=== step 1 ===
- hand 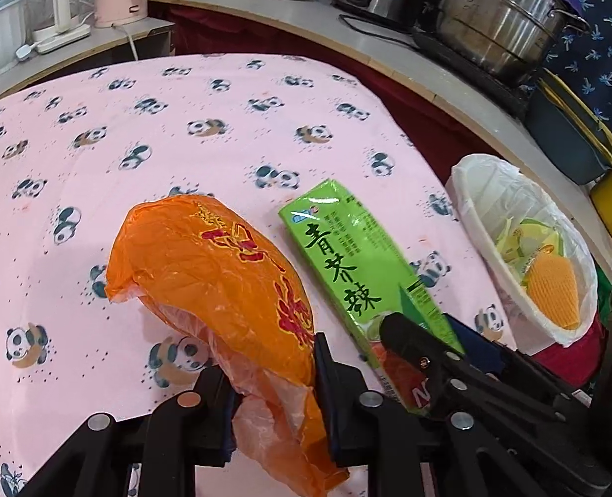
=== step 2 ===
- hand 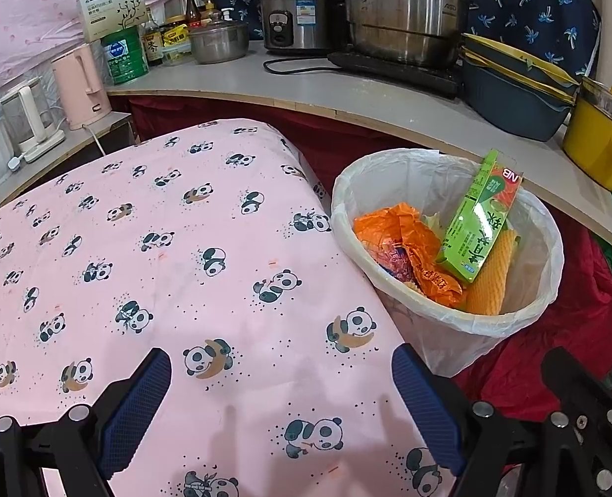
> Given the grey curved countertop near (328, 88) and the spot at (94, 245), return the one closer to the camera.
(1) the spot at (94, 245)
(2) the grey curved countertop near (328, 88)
1
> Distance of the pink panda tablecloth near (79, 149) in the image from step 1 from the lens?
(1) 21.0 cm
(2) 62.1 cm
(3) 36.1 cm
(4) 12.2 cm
1
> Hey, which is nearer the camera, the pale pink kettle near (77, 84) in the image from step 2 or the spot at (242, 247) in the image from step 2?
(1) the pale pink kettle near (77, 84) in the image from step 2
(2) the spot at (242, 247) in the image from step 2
2
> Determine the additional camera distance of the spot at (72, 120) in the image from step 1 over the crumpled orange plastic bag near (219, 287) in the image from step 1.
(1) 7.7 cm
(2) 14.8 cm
2
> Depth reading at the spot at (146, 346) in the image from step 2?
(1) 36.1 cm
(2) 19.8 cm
2
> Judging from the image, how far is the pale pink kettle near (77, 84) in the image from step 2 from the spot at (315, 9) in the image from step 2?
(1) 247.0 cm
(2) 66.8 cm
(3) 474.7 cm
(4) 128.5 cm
2
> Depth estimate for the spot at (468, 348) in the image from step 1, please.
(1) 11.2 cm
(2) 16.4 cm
2
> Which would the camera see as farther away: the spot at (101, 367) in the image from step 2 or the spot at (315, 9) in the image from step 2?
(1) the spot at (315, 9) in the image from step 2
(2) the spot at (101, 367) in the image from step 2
1
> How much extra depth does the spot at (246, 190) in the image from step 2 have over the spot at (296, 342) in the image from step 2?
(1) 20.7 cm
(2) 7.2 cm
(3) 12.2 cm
3
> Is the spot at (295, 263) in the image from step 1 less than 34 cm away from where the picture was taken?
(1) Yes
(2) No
1
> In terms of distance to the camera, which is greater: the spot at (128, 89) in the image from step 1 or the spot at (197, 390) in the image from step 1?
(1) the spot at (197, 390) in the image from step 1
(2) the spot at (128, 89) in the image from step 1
2
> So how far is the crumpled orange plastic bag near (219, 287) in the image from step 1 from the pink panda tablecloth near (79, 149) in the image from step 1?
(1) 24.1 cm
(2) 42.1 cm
1
